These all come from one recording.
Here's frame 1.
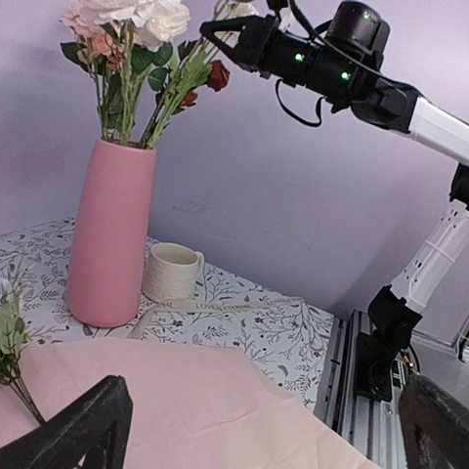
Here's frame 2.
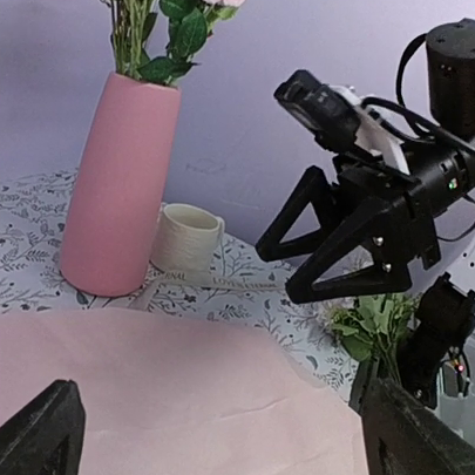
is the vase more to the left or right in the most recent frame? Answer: Left
